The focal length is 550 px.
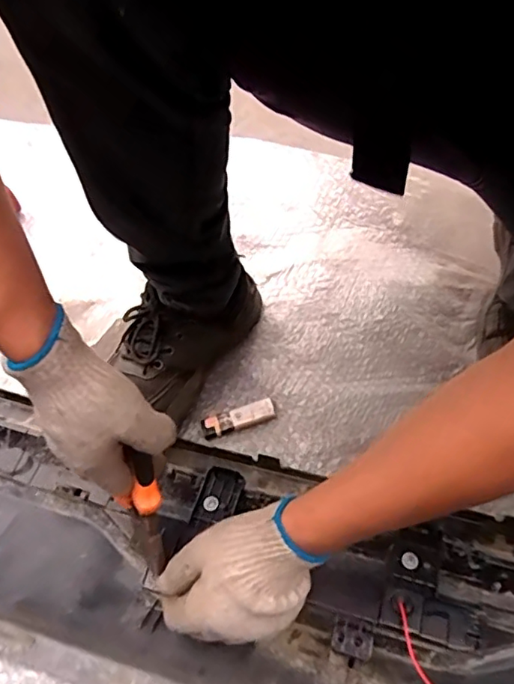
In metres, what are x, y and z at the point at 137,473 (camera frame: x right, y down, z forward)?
(-0.091, 0.100, 0.422)

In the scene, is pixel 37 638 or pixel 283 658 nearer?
pixel 37 638

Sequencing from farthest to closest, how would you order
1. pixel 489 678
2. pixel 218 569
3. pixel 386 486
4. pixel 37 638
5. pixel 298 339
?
pixel 298 339, pixel 489 678, pixel 218 569, pixel 386 486, pixel 37 638

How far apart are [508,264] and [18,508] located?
572 millimetres

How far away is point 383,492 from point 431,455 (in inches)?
1.50

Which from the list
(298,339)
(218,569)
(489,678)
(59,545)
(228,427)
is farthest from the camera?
(298,339)

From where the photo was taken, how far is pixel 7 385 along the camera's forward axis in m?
0.644

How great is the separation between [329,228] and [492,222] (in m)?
0.204

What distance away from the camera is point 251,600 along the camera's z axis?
398mm

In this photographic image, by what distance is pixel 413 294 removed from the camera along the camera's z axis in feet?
2.140

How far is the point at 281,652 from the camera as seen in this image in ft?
1.497

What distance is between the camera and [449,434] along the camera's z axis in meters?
0.324

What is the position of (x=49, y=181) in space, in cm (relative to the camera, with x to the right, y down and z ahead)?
(-34.9, -27.1, 92.1)

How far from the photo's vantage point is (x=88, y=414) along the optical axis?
36.9 centimetres

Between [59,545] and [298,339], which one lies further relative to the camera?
[298,339]

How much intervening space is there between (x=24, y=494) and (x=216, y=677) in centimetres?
26.2

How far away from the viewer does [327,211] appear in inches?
29.34

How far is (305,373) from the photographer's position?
2.016 ft

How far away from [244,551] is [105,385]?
0.157 m

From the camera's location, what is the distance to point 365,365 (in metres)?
0.617

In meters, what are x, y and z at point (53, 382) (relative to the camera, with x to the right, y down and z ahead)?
(-0.133, 0.026, 0.362)

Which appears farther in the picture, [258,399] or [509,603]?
[258,399]

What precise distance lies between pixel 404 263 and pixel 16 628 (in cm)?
56.4
